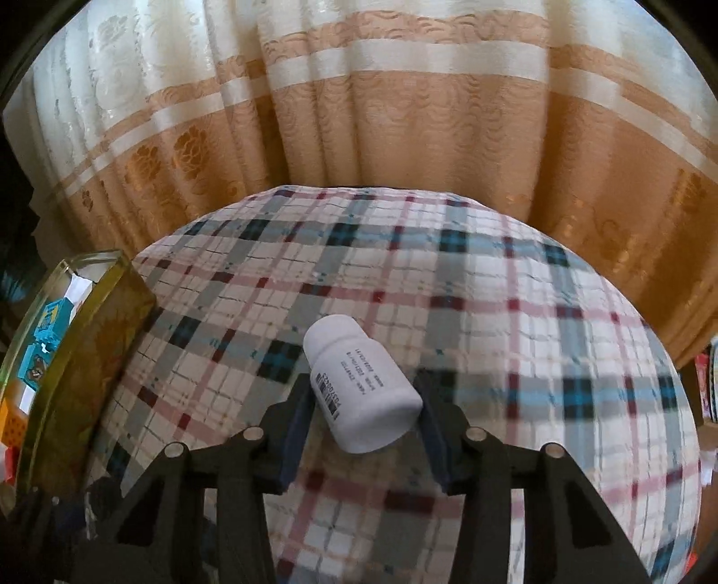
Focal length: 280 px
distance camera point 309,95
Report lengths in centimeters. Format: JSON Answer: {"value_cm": 22.8}
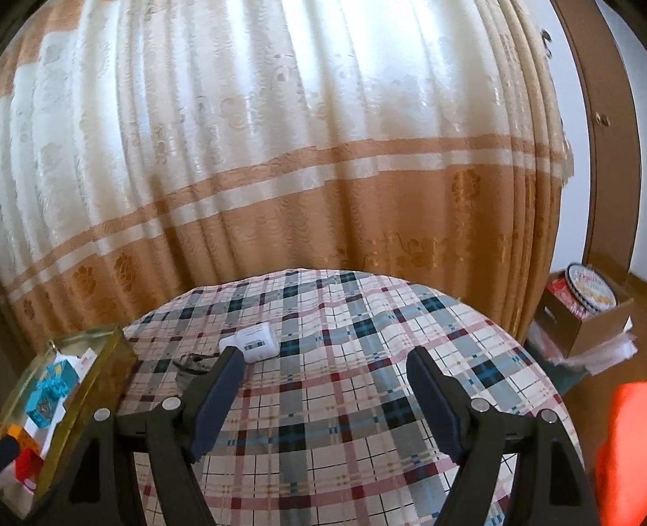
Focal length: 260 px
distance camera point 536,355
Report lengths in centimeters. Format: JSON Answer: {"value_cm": 58.6}
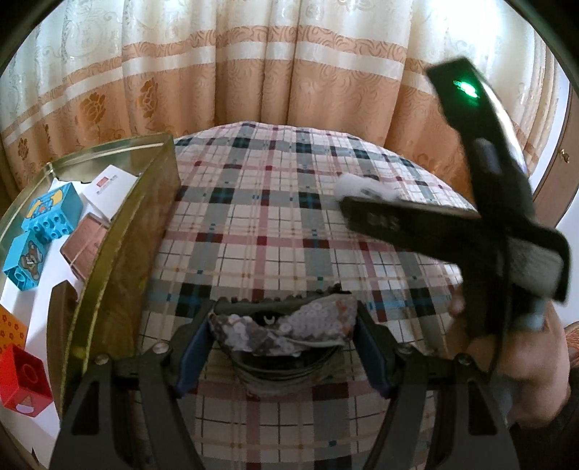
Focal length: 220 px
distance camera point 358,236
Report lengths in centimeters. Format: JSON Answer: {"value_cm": 18.1}
